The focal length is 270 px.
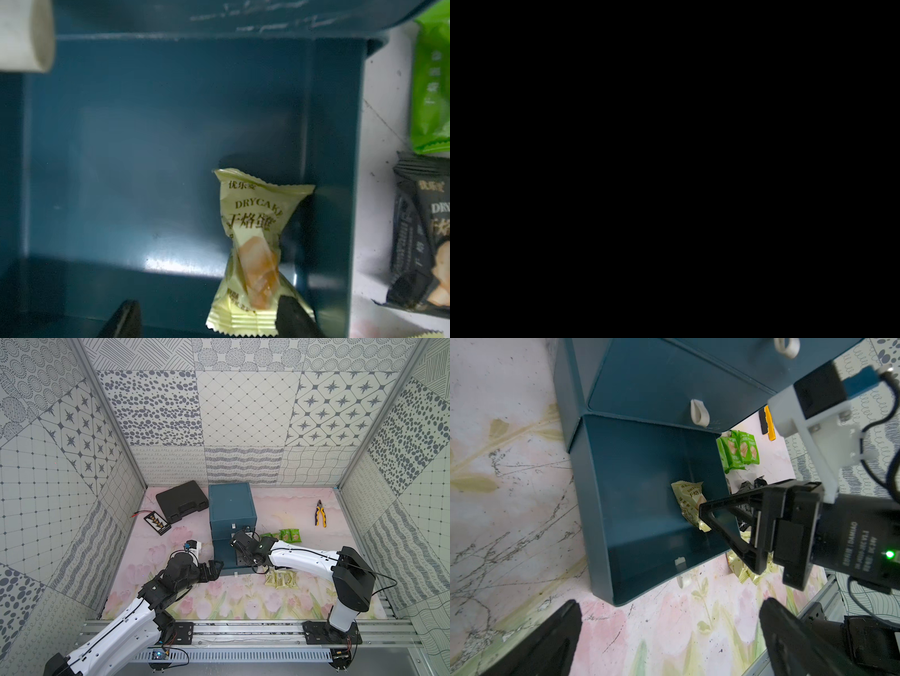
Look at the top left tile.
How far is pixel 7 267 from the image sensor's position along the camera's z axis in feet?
0.513

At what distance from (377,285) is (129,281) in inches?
5.89

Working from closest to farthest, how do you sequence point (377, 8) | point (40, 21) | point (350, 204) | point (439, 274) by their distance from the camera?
point (40, 21), point (377, 8), point (350, 204), point (439, 274)

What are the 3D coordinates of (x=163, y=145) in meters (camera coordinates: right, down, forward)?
(-0.039, -0.014, 0.163)

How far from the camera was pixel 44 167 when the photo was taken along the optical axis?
16.5 centimetres

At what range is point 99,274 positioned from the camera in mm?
168

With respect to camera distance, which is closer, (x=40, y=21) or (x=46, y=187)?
(x=40, y=21)

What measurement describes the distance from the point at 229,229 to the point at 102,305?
101 mm

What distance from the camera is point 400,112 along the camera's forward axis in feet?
0.528

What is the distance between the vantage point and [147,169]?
16.4cm

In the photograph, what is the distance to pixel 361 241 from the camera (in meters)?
0.163

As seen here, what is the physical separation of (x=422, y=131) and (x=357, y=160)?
7.4cm

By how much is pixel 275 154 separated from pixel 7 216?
167 millimetres

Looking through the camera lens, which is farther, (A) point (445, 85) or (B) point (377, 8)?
(A) point (445, 85)

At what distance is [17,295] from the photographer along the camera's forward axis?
0.540 ft

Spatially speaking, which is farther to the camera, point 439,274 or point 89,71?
point 89,71

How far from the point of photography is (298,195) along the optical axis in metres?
0.143

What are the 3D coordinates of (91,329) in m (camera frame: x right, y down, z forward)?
(-0.083, 0.092, 0.161)

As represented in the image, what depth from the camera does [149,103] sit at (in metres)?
0.163

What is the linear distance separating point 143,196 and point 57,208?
0.190ft

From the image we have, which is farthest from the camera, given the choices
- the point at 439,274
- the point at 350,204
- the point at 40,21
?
the point at 439,274

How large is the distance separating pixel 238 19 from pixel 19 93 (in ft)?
0.513

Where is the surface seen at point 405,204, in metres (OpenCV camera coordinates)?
(0.094, 0.017, 0.147)
